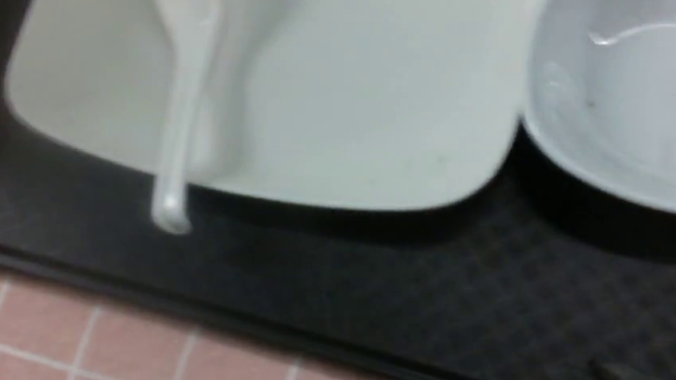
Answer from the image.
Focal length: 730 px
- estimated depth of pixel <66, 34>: 0.377 meters
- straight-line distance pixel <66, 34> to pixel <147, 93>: 0.057 meters
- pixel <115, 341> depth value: 0.327 meters
